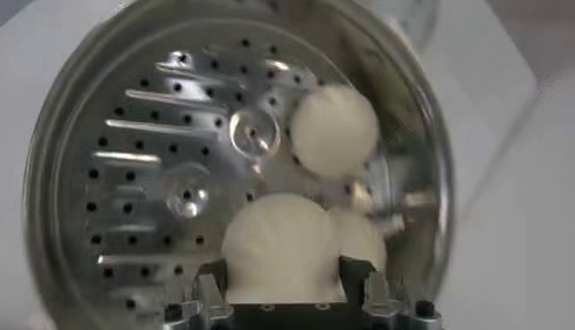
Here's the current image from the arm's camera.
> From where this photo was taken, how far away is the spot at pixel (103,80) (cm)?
Roughly 26.6 centimeters from the viewpoint.
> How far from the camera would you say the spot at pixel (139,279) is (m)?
Around 0.272 meters.
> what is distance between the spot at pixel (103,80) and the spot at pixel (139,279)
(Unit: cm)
They're about 14.6 centimeters apart.
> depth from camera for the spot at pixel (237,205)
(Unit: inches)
Depth: 12.1 inches.
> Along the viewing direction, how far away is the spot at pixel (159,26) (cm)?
27.2 centimeters.
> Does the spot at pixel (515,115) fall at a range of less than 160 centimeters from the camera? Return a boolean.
true
